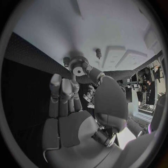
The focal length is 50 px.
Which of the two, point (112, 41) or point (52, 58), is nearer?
point (112, 41)

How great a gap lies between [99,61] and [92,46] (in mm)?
67

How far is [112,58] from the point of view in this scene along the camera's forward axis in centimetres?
12.5

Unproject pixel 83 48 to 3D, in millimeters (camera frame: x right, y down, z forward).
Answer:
(2, -69, 104)

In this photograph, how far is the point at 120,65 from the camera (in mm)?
166

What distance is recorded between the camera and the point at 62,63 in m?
0.155

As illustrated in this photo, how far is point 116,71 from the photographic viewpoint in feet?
0.805

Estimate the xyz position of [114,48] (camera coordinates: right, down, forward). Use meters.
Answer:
(0.078, -0.069, 0.088)

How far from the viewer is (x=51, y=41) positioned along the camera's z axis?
71mm

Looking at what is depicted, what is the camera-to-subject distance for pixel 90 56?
133mm

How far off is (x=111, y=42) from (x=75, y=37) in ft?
0.261

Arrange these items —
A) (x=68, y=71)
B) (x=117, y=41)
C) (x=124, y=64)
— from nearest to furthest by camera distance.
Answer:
1. (x=117, y=41)
2. (x=124, y=64)
3. (x=68, y=71)

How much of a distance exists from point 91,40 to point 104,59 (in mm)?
81

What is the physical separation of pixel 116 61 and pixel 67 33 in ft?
0.529

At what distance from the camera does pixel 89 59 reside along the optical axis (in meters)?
0.147

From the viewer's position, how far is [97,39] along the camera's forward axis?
7.7 centimetres

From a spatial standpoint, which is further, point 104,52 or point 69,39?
point 104,52
